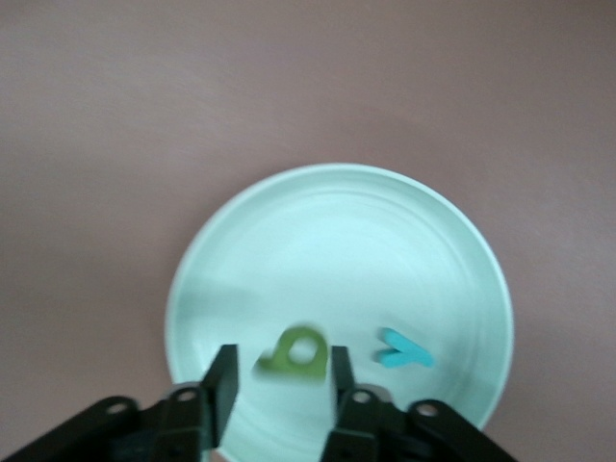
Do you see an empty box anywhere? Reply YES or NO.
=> NO
What depth would a depth sensor at the camera report for the spot at pixel (407, 59) in centimeters?
=> Around 22.9 centimetres
I'm wondering how far the spot at pixel (421, 251) is from the plate at (337, 241). Give it in centimeters. (Use "not visible" if it's out of view.)
=> Around 5.2 centimetres
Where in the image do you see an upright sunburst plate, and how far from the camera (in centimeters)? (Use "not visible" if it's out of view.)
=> not visible
